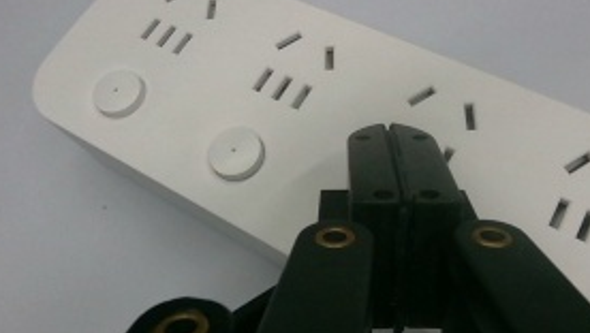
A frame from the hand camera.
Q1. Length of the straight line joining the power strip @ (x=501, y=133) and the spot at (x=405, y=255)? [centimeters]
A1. 5.0 cm

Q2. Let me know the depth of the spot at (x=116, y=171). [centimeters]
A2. 16.8 cm

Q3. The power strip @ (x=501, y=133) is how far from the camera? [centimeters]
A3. 11.1 cm

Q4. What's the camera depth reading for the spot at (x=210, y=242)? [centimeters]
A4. 15.0 cm

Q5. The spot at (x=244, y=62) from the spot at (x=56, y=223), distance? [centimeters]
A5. 8.7 cm

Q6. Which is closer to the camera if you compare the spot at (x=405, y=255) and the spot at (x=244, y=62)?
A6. The spot at (x=405, y=255)

